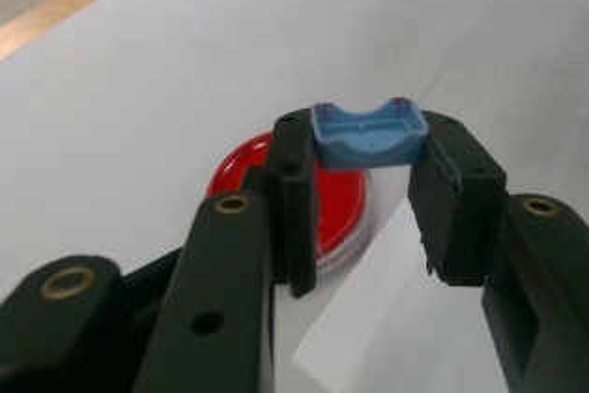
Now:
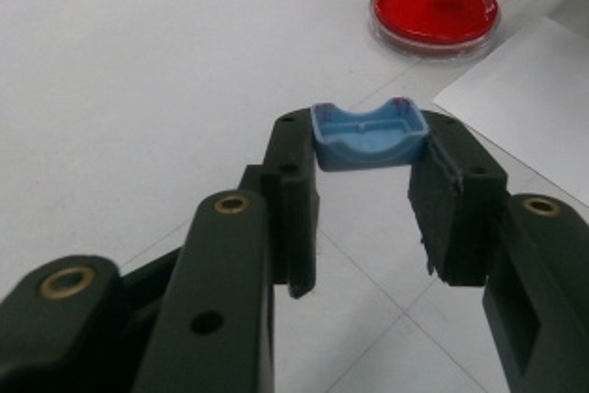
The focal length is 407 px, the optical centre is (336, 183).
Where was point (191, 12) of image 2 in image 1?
out of view
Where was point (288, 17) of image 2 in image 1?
[112, 233]
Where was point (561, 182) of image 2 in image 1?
out of view
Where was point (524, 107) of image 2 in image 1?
[415, 344]
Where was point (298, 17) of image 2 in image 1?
[124, 231]
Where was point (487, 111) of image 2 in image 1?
[366, 362]
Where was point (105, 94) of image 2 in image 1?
out of view
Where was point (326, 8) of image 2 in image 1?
[160, 206]
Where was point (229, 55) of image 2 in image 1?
hidden
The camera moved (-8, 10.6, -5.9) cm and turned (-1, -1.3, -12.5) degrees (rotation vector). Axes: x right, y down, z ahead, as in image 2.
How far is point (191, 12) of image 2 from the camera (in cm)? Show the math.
Match in image 1: out of view, so can't triangulate
Estimated depth ≈ 27.3 cm
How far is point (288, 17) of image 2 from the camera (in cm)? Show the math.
Match in image 1: (112, 233)
Lens distortion: small
Corrected for the turn = (112, 233) rotated by (1, 1.3, 12.5) degrees = (119, 177)
Parallax in x = 119 - 288 = -169 px
Pixels from centre = 119 - 336 = -217 px
Depth = (focal length × move right - pixels from centre × move ahead) / parallax = (407 × (-8) - (-217) × (-5.9)) / (-169) = (-3256 - 1280.3) / (-169) = -4536.3 / (-169) = 26.8 cm
